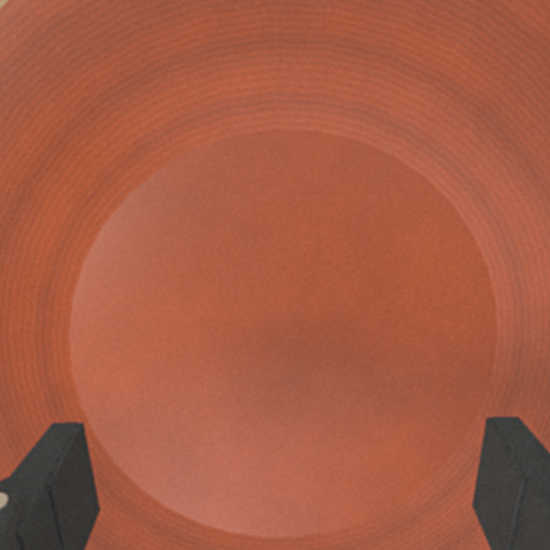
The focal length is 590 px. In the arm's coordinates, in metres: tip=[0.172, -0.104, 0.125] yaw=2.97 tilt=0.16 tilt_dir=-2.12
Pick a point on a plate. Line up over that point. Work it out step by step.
Plate: at (279, 297)
Going straight down, the gripper lands at: (269, 349)
Offset right in the picture ~ 0.004 m
Offset up in the picture ~ 0.018 m
Picture right, in the arm's axes = (cos(yaw), sin(yaw)) = (cos(2.97), sin(2.97)) = (-0.985, 0.171)
Picture up, in the arm's axes = (-sin(yaw), cos(yaw)) = (-0.171, -0.985)
Move = offset right * picture right + offset up * picture up = 0.004 * (-0.985, 0.171) + 0.018 * (-0.171, -0.985) = (-0.007, -0.017) m
Target = tip + move = (0.172, -0.104) + (-0.007, -0.017) = (0.165, -0.121) m
Length of the move = sqrt((-0.007)**2 + (-0.017)**2) = 0.018 m
Lined up already (within 0.02 m)? 0.018 < 0.02, so yes
